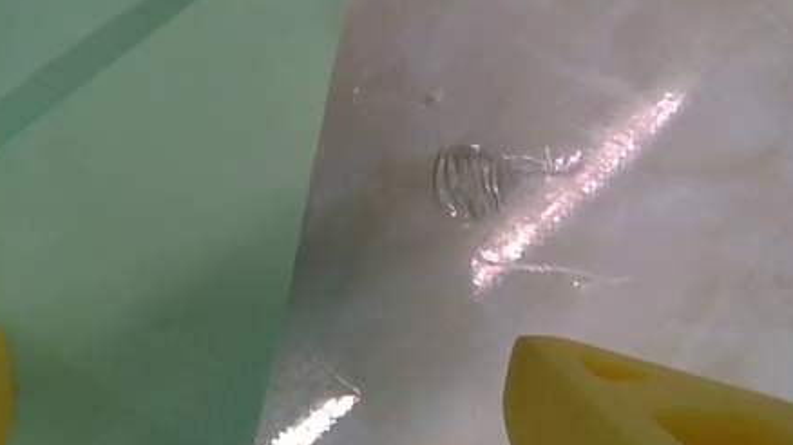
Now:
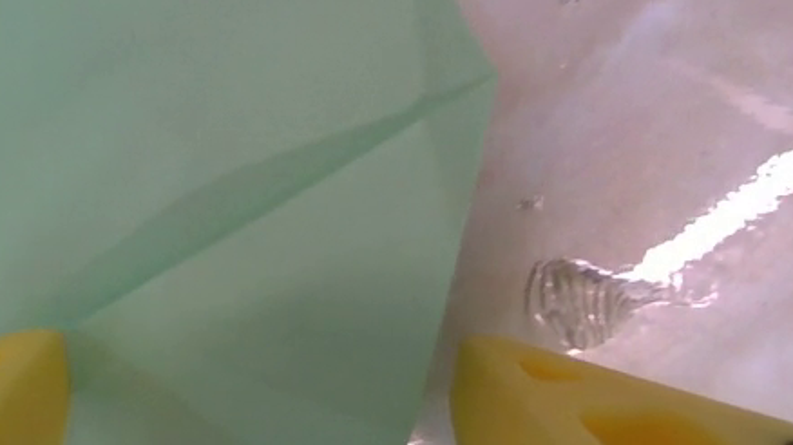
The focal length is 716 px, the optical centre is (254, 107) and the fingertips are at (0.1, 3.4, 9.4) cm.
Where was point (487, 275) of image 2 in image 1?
[403, 165]
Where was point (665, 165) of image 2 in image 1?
[535, 57]
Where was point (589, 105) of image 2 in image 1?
[473, 12]
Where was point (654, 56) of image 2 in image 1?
out of view
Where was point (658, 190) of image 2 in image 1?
[531, 79]
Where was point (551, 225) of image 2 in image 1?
[449, 115]
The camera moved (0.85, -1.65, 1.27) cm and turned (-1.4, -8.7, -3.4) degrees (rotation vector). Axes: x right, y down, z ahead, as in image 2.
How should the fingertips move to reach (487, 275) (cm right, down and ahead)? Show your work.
In image 1: (403, 165)
Lens distortion: small
Corrected for the turn = (403, 165) rotated by (1.4, 8.7, 3.4) degrees = (517, 162)
Parallax in y = 162 - 275 = -113 px
Pixels from centre = 162 - 107 = 55 px
Depth = (focal length * move down - pixels from centre * move ahead) / parallax = (716 * (-1.65) - 55 * 1.27) / (-113) = (-1181.4 - 69.85) / (-113) = -1251.25 / (-113) = 11.1 cm
Right of the camera = (x - centre x) * depth / focal length = (487 - 254) * 11.1 / 716 = 3.6 cm
Down from the camera = (y - centre y) * depth / focal length = (275 - 107) * 11.1 / 716 = 2.6 cm
Offset = (right, down, depth) - fingertips = (3.6, 2.6, 11.1) - (0.1, 3.4, 9.4) = (3.5, -0.8, 1.7) cm
Between the fingers? no
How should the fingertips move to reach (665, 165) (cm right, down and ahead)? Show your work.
In image 1: (535, 57)
Lens distortion: small
Corrected for the turn = (535, 57) rotated by (1.4, 8.7, 3.4) degrees = (673, 56)
Parallax in y = 56 - 165 = -109 px
Pixels from centre = 56 - 107 = -51 px
Depth = (focal length * move down - pixels from centre * move ahead) / parallax = (716 * (-1.65) - (-51) * 1.27) / (-109) = (-1181.4 - (-64.77)) / (-109) = -1116.63 / (-109) = 10.2 cm
Right of the camera = (x - centre x) * depth / focal length = (665 - 254) * 10.2 / 716 = 5.9 cm
Down from the camera = (y - centre y) * depth / focal length = (165 - 107) * 10.2 / 716 = 0.8 cm
Offset = (right, down, depth) - fingertips = (5.9, 0.8, 10.2) - (0.1, 3.4, 9.4) = (5.8, -2.6, 0.8) cm
Between the fingers? no
